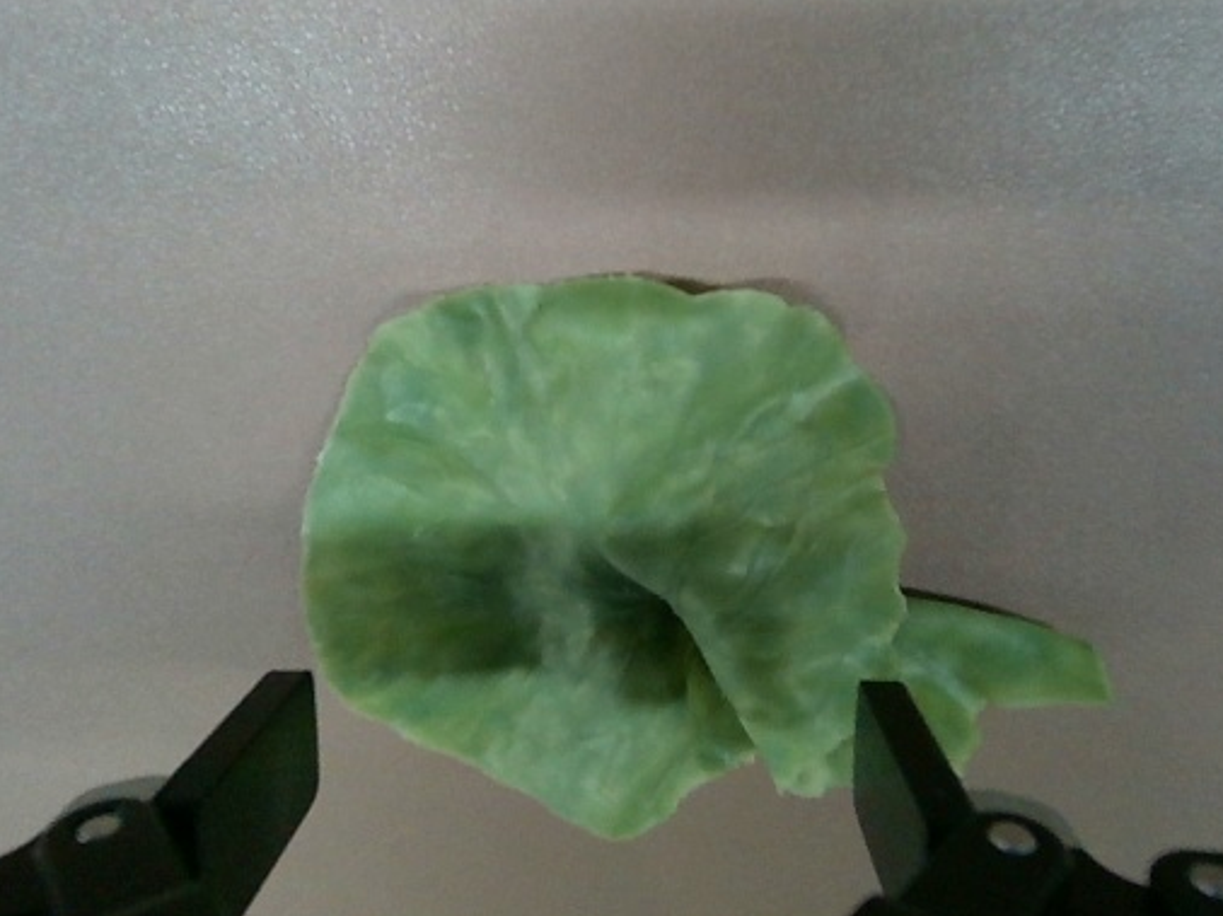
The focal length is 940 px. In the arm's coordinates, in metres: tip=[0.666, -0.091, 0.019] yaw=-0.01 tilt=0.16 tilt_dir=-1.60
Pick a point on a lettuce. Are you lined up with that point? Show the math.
Lettuce: pixel (603, 547)
Spot straight below the gripper: (592, 669)
Gap right in the picture: about 0.004 m
Gap up in the picture: about 0.027 m
Picture right, in the arm's axes = (cos(yaw), sin(yaw)) = (cos(-0.01), sin(-0.01)) = (1.000, -0.010)
Picture up, in the arm's axes = (-sin(yaw), cos(yaw)) = (0.010, 1.000)
Move = gap right * picture right + gap up * picture up = 0.004 * (1.000, -0.010) + 0.027 * (0.010, 1.000) = (0.004, 0.027) m
Goal = tip + move = (0.666, -0.091) + (0.004, 0.027) = (0.670, -0.064) m
Length of the move = sqrt(0.004^2 + 0.027^2) = 0.027 m
Lined up (within 0.02 m)? 0.027 >= 0.02, so no
